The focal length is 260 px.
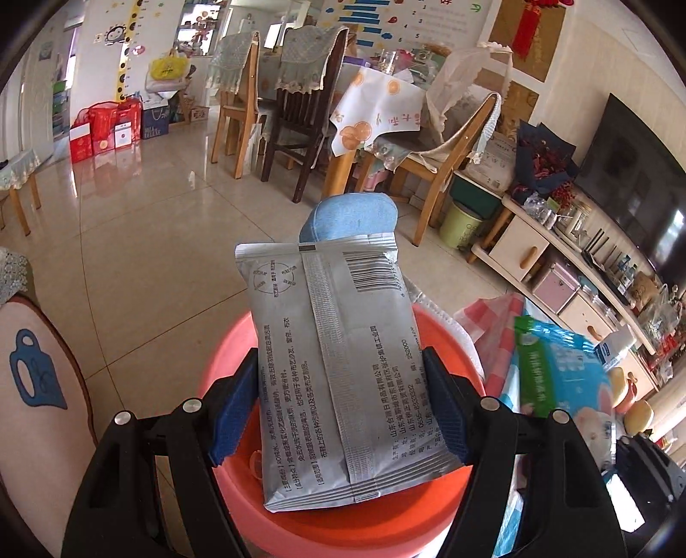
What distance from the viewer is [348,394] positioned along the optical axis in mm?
95

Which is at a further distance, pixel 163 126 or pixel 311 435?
pixel 163 126

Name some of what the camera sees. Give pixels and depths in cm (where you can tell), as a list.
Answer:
- TV cabinet [520, 247]: 117.1 cm
- red plastic basin [455, 344]: 21.5 cm
- silver wet-wipe packet [339, 365]: 10.1 cm
- blue packet [553, 369]

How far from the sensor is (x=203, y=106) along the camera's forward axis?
228.5 cm

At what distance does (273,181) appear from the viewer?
146.1 cm

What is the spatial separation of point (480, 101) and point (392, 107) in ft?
1.607

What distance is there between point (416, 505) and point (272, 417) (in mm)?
156

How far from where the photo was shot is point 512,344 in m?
0.322

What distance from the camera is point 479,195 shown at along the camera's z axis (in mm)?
1272

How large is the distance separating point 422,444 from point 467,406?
0.028 metres

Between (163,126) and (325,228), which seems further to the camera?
(163,126)

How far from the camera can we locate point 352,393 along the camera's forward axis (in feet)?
0.313

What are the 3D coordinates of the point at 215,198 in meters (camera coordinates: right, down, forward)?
(-0.679, -0.450, 1.216)

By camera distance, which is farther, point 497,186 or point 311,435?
point 497,186

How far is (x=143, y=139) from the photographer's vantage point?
5.556 feet

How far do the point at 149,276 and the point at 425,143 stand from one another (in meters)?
1.356

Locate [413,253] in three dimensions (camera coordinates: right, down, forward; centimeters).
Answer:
(35.0, -15.9, 132.3)

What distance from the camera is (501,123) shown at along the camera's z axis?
3.911ft
